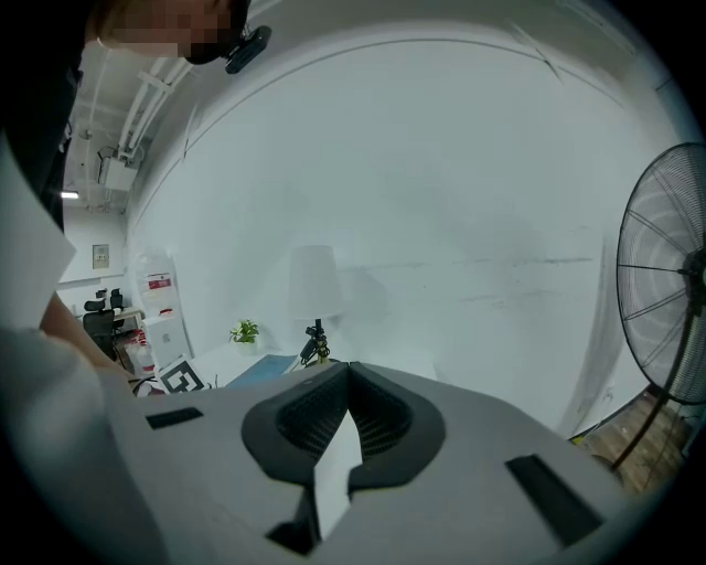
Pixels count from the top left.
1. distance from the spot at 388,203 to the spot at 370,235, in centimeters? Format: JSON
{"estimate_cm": 11.5}
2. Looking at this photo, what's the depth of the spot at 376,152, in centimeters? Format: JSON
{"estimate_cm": 47.0}
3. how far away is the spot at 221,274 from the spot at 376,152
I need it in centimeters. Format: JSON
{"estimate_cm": 89.5}
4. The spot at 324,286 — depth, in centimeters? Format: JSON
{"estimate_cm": 38.9}
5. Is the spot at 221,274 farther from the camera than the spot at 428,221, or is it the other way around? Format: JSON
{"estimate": "spot at 221,274"}
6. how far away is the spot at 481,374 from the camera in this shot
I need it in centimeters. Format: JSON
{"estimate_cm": 42.5}
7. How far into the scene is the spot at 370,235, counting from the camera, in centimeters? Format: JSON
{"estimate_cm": 50.3}
